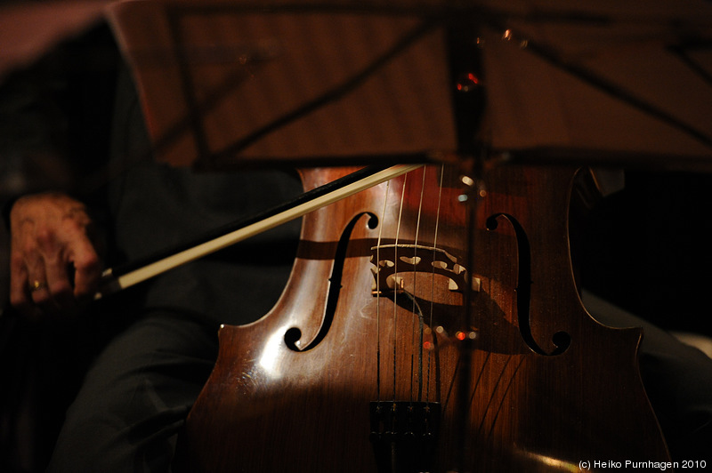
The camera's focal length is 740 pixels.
(1) Whats the length of the cello bridge
1. 0.065 metres
2. 0.094 metres
3. 0.045 metres
Solution: 2.
(2) How long is the cello f-hole located at (526,290), as best you can tell?
1. 0.129 metres
2. 0.070 metres
3. 0.446 metres
4. 0.240 metres
Solution: 1.
